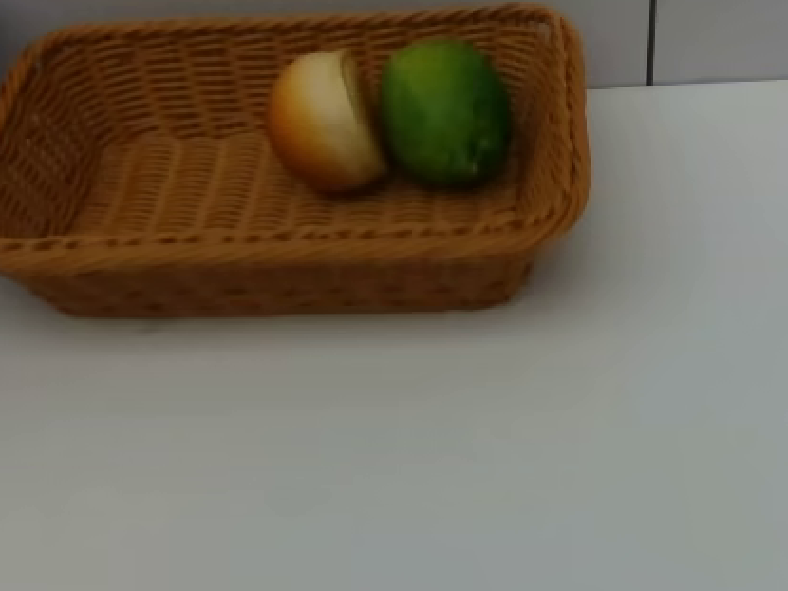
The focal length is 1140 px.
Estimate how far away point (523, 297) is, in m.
0.517
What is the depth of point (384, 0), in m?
0.597
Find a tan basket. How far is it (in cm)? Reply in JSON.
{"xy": [120, 183], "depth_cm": 58.5}
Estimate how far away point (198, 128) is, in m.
0.604
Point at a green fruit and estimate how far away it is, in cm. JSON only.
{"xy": [445, 101], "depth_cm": 52.2}
